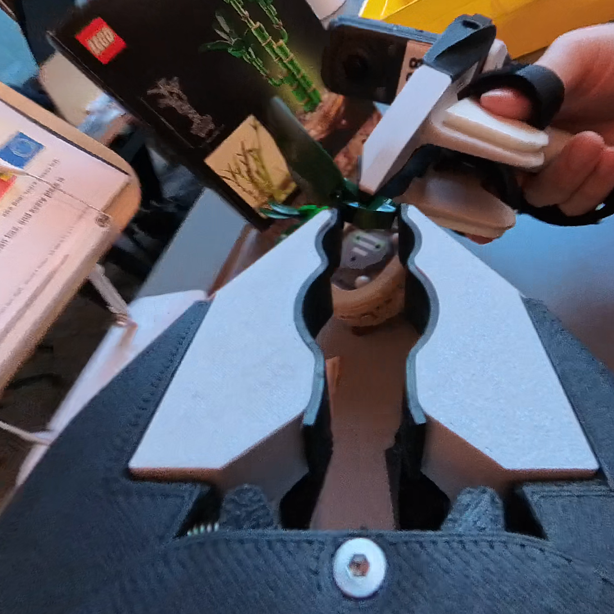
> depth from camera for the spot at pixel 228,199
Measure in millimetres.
453 millimetres.
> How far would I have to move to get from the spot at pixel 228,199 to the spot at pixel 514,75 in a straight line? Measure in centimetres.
33.7 centimetres.
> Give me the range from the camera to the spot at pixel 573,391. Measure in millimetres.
71 millimetres.
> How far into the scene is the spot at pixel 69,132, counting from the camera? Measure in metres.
0.447 metres.
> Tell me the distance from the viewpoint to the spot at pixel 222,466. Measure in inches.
2.8 inches.
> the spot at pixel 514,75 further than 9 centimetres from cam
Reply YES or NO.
YES.
